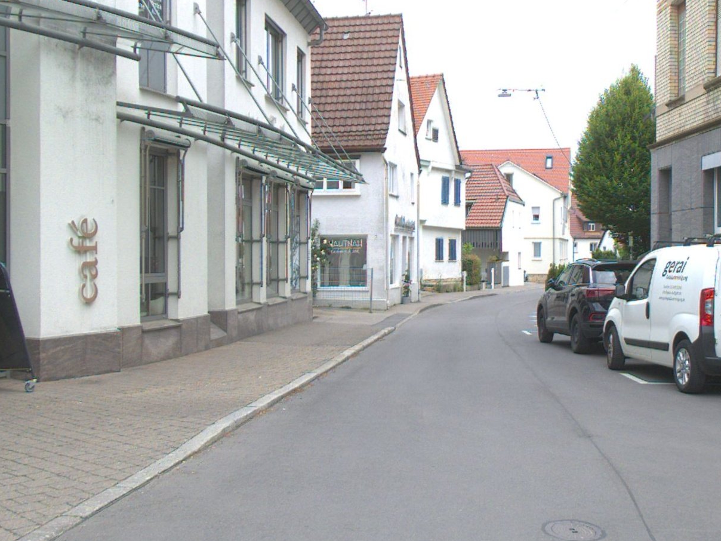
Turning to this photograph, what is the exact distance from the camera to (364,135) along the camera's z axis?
3117 cm

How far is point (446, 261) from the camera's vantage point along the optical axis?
49.6 m

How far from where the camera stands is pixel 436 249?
48.4 meters

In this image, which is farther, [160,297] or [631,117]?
[631,117]

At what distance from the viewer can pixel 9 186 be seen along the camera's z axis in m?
11.6

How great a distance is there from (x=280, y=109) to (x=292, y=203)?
208 centimetres

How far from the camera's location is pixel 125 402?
1010cm

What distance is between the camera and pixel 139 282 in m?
13.5

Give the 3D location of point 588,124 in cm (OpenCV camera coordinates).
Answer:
(1108, -676, 4614)

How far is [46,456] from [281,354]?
26.4 ft

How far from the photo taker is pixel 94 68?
12.2 m

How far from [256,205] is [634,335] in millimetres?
8987

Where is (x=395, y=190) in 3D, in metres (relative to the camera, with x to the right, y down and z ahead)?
(1.21, -2.62, 33.25)

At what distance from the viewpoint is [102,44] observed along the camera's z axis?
12.3m

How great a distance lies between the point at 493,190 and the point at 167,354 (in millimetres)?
53589

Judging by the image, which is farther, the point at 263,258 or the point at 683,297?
the point at 263,258

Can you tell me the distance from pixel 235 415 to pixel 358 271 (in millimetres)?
27035

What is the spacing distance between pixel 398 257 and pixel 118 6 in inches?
830

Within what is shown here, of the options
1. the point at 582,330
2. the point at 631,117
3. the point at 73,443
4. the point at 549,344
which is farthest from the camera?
the point at 631,117

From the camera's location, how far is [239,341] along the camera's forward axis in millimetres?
17500

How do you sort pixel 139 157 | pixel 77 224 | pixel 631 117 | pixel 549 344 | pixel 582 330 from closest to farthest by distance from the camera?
pixel 77 224 → pixel 139 157 → pixel 582 330 → pixel 549 344 → pixel 631 117

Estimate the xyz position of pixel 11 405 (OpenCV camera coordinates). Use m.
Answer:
(-3.43, 1.27, 9.80)

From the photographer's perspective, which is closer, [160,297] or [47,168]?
[47,168]
